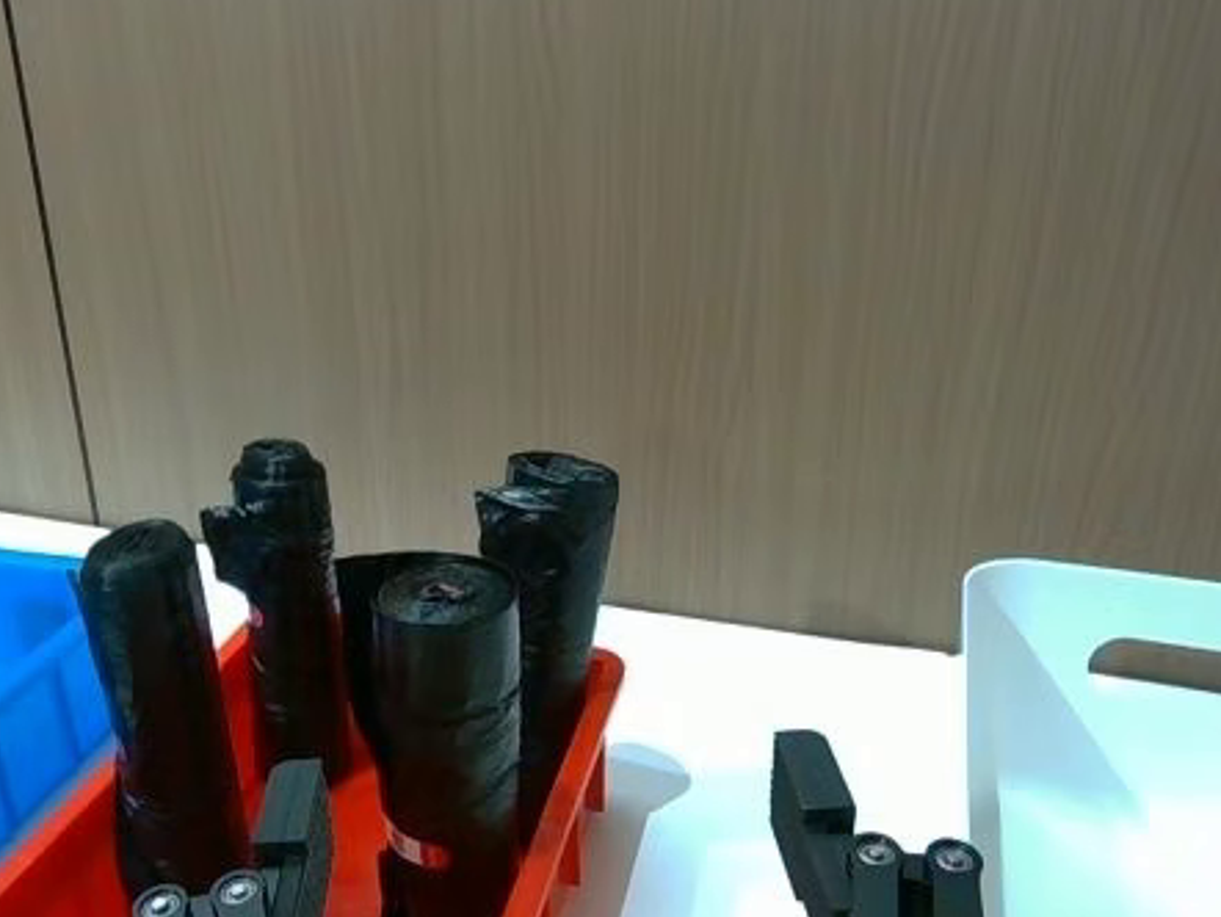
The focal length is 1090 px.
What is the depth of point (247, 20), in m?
0.597
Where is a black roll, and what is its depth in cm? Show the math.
Location: (178, 796)
Edges: (113, 715), (219, 699)
Span in the image = √((219 − 113)² + (715 − 699)²) = 107 px
True span ≈ 3.6 cm
Distance from the camera = focal length × true span / span in the image = 1090 × 3.6 / 107 = 36.7 cm
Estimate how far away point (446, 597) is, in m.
0.339
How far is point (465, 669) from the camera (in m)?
0.330
